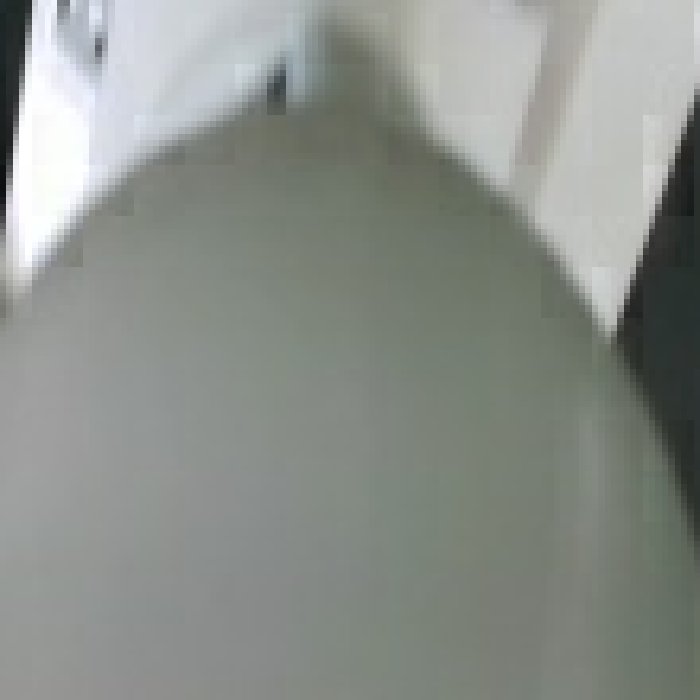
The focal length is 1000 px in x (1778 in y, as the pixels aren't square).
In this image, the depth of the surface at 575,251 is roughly 18 centimetres.
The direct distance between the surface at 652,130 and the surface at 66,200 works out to 10 centimetres.
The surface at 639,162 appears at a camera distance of 18 centimetres.
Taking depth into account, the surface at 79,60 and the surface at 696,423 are 14 centimetres apart.
